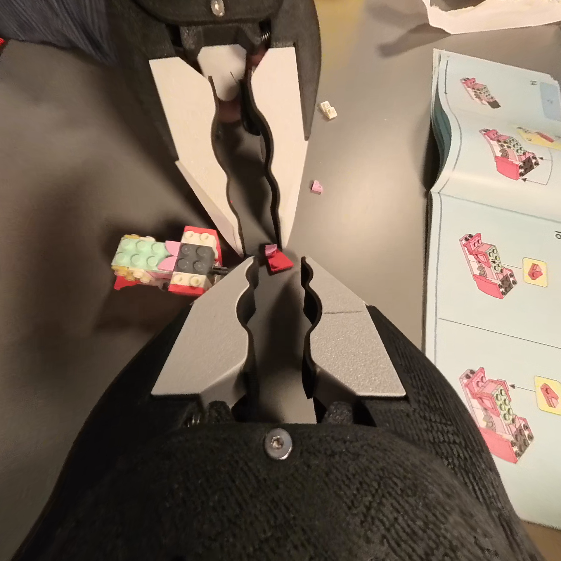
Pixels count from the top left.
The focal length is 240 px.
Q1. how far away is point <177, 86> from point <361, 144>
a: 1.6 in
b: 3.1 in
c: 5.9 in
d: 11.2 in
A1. c

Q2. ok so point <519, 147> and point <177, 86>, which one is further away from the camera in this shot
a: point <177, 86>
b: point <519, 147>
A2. b

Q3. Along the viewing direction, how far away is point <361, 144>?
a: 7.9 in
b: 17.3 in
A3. a

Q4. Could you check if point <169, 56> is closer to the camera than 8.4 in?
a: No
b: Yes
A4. b

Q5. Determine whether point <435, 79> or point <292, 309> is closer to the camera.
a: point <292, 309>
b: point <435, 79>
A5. a

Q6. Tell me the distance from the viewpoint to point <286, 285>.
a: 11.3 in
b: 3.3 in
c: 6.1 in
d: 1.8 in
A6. c

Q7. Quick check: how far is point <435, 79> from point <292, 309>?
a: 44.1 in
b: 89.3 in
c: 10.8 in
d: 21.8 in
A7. c

